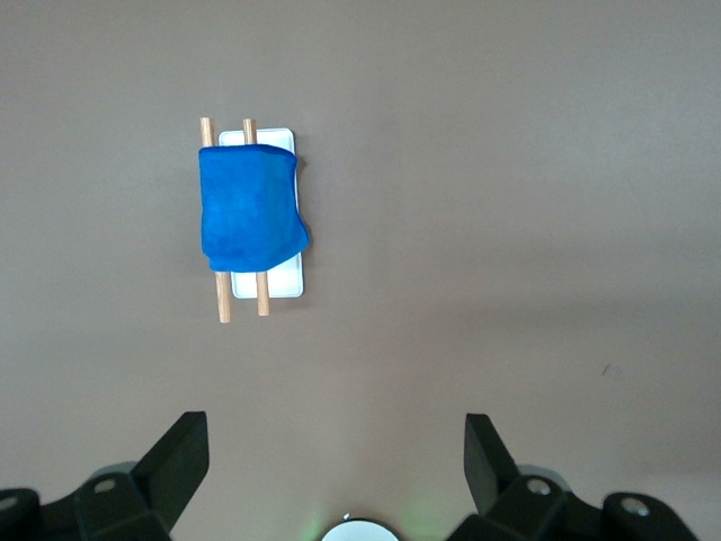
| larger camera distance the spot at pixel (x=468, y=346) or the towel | spot at pixel (x=468, y=346) |
